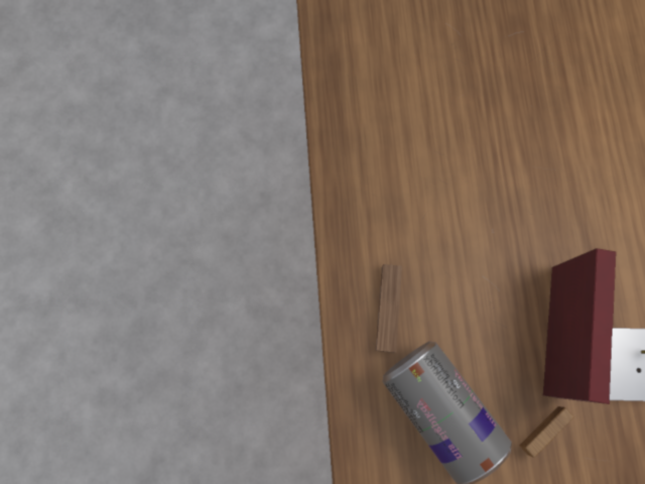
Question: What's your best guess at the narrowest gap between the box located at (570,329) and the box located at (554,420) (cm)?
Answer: 0.8

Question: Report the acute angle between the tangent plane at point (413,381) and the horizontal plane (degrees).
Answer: 22

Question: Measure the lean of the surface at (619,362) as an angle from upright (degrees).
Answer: 90

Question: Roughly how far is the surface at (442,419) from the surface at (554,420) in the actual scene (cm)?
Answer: 13.1

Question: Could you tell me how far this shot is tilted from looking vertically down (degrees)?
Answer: 13

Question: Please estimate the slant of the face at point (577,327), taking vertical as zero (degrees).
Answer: 0

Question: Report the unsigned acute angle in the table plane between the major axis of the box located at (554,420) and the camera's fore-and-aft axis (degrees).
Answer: 45

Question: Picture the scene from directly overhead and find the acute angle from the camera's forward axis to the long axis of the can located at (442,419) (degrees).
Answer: 40

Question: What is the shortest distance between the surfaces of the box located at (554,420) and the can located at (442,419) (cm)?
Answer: 2.4

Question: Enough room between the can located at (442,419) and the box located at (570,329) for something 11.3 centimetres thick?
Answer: No

